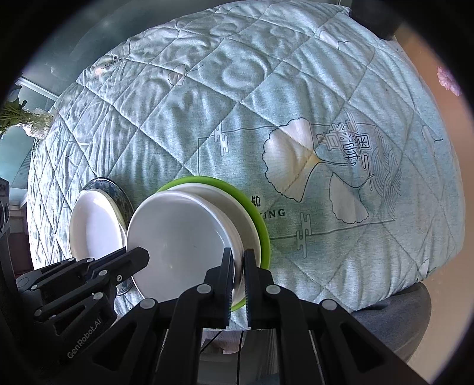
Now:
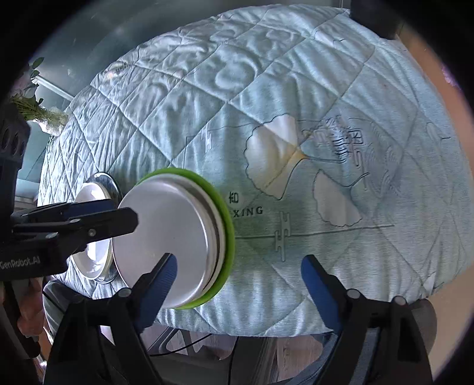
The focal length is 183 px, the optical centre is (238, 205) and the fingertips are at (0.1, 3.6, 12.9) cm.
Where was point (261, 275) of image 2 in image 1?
[285, 272]
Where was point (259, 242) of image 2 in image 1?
[282, 242]
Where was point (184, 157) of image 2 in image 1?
[198, 161]
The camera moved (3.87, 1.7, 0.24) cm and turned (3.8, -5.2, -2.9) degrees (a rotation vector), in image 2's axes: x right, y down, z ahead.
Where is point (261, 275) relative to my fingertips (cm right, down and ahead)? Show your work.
In image 1: (285, 272)
Lens distortion: small
Without the rotation = (285, 272) rotated by (-3.8, 5.2, 2.9) degrees = (301, 291)
Disparity in x = 301 − 261 = 40 px
Pixels from centre = 301 − 238 = 63 px
Depth = (focal length × move right − pixels from centre × move ahead) ÷ disparity = (183 × 3.87 − 63 × 0.24) ÷ 40 = (708.21 − 15.12) ÷ 40 = 693.09 ÷ 40 = 17.3 cm
Right of the camera ≈ 2.3 cm
Down from the camera ≈ 7.1 cm
From the fingertips = (right, down, depth) − fingertips = (2.3, 7.1, 17.3) − (0.1, 3.6, 12.9) = (2.2, 3.5, 4.4) cm
If I closed now, would that point be between the fingertips? no
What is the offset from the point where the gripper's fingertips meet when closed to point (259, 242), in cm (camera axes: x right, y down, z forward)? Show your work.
In image 1: (282, 242)
Lens distortion: small
Without the rotation = (282, 242) rotated by (-3.8, 5.2, 2.9) degrees = (299, 259)
Disparity in x = 299 − 259 = 40 px
Pixels from centre = 299 − 238 = 61 px
Depth = (focal length × move right − pixels from centre × move ahead) ÷ disparity = (183 × 3.87 − 61 × 0.24) ÷ 40 = (708.21 − 14.64) ÷ 40 = 693.57 ÷ 40 = 17.3 cm
Right of the camera ≈ 2.0 cm
Down from the camera ≈ 3.7 cm
From the fingertips = (right, down, depth) − fingertips = (2.0, 3.7, 17.3) − (0.1, 3.6, 12.9) = (1.9, 0.1, 4.4) cm
If I closed now, would that point be between the fingertips? no
